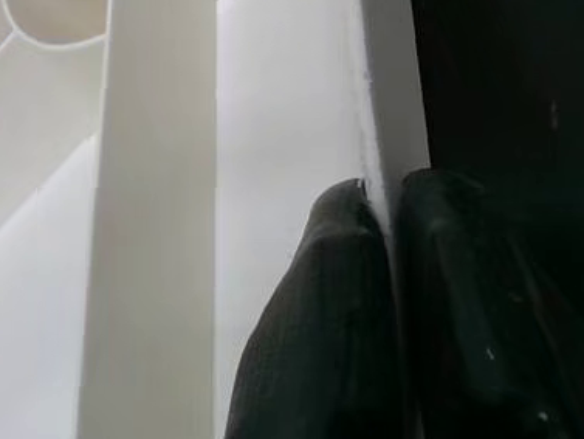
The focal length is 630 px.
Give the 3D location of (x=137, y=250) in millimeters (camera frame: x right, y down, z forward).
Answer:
(-31, 6, 132)

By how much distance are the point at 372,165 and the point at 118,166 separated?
0.214 feet

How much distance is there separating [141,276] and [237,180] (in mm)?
34

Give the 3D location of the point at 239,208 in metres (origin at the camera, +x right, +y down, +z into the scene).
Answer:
(-0.012, -0.003, 0.148)

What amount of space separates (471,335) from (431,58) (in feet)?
0.25

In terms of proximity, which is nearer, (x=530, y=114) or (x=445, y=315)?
(x=445, y=315)

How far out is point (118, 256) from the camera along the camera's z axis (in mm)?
129

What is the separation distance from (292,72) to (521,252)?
0.09 metres

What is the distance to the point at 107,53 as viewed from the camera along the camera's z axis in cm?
14.4

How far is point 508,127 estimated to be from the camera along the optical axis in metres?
0.12

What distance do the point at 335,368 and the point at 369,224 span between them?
2.4 centimetres

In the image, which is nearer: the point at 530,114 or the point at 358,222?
the point at 358,222

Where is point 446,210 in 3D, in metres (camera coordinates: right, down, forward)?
(0.018, -0.001, 0.074)

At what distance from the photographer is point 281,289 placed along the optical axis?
7.5 centimetres

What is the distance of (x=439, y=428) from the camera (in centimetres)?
6.8

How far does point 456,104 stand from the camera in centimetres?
11.8

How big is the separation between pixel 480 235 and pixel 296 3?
4.19 inches

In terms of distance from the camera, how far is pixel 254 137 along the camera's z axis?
15.2cm

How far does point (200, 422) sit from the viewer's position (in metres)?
0.13

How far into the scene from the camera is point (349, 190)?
0.10 meters

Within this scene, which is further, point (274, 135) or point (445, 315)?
point (274, 135)
